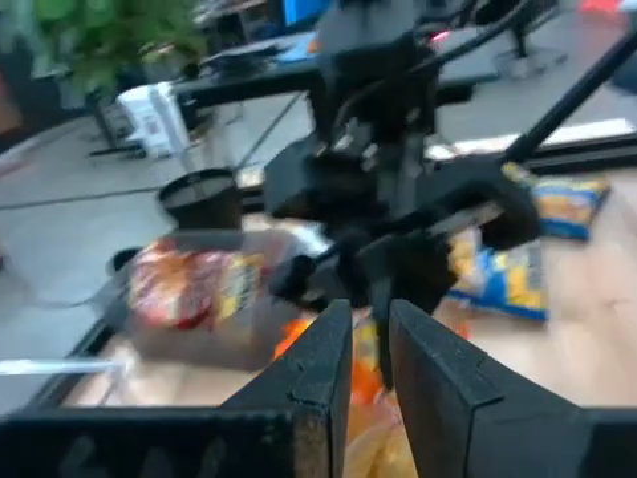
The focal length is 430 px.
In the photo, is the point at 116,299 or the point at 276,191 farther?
the point at 116,299

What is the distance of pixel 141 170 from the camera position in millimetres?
3939

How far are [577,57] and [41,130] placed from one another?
5802 millimetres

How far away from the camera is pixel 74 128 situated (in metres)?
5.55

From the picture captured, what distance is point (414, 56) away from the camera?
0.25m

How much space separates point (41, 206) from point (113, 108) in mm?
1603

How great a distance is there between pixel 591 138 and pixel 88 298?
2359 mm

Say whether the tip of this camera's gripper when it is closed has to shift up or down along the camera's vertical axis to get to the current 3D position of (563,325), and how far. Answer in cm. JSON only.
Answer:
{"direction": "down", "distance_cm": 5.9}

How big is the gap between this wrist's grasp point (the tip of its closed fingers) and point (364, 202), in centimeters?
16.1

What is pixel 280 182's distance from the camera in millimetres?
255

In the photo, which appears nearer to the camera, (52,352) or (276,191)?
(276,191)

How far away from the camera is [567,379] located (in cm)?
33.6

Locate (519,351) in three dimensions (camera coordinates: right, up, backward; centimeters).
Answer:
(17.6, -9.8, -36.9)

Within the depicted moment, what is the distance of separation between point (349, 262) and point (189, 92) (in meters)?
0.97

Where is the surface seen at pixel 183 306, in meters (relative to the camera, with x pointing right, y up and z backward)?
(-0.131, -0.066, -0.423)

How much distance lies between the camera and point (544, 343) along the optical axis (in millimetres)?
370

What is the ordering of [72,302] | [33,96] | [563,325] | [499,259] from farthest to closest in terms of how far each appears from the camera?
[33,96] → [72,302] → [499,259] → [563,325]

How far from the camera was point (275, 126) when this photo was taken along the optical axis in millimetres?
3971

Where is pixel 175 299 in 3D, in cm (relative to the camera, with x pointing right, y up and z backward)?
(-14.1, -6.0, -42.9)

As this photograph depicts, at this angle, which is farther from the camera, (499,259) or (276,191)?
(499,259)

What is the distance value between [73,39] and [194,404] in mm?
375

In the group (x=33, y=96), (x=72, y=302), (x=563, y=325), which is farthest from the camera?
(x=33, y=96)

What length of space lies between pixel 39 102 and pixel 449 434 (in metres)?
6.37

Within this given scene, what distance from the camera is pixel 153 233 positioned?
277.8 centimetres

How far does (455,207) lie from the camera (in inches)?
8.80

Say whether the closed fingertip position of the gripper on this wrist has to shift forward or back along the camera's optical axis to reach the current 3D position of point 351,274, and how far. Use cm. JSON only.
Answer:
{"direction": "forward", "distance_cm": 15.8}

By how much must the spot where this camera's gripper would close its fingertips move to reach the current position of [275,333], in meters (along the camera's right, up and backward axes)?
(-0.055, -0.073, -0.313)
